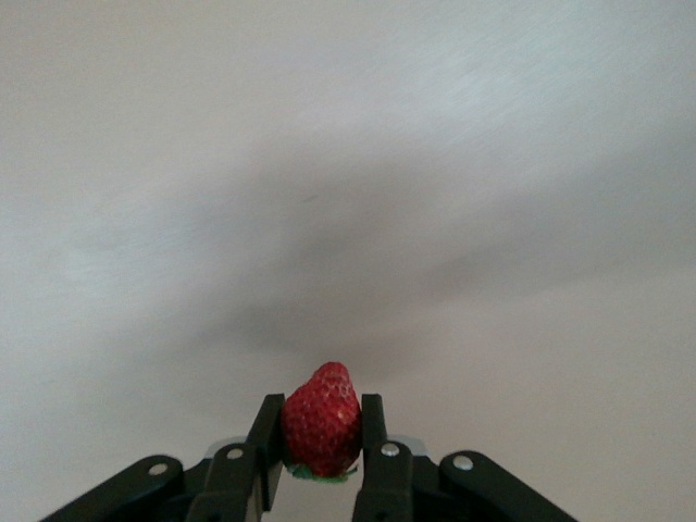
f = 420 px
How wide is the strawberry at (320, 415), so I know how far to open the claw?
2.7 centimetres wide.

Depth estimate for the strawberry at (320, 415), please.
Its depth is about 13.8 centimetres.

